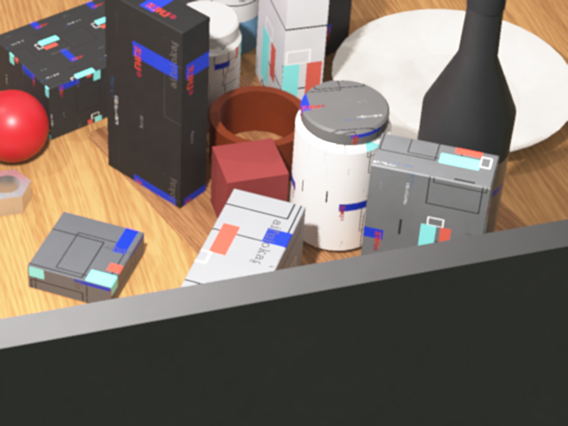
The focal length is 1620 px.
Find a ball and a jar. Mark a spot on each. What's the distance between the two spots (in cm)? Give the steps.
Ball: at (21, 126), depth: about 146.9 cm
Jar: at (336, 160), depth: about 136.8 cm
Offset in the image plane: about 28.4 cm
Depth offset = 146.9 - 136.8 = 10.1 cm
Distance = sqrt(offset in the image plane^2 + depth offset^2) = sqrt(28.4^2 + 10.1^2) = 30.1 cm
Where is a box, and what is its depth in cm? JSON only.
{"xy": [158, 95], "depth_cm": 141.2}
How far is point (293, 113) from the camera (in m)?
1.531
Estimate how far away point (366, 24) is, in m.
1.715
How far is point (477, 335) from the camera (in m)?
0.883
